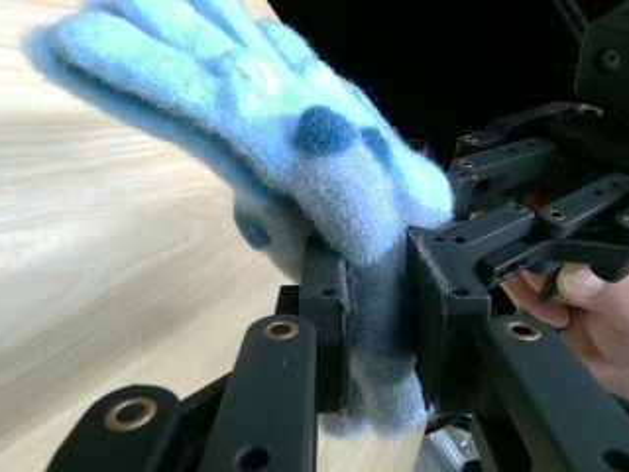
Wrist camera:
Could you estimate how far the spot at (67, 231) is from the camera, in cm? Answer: 21.5 cm
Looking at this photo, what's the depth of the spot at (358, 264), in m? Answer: 0.088 m
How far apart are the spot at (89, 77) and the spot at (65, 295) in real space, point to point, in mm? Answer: 150 mm
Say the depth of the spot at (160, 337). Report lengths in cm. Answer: 22.4 cm
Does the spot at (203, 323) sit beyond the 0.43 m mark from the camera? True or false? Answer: false
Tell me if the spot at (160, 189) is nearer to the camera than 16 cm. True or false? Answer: false
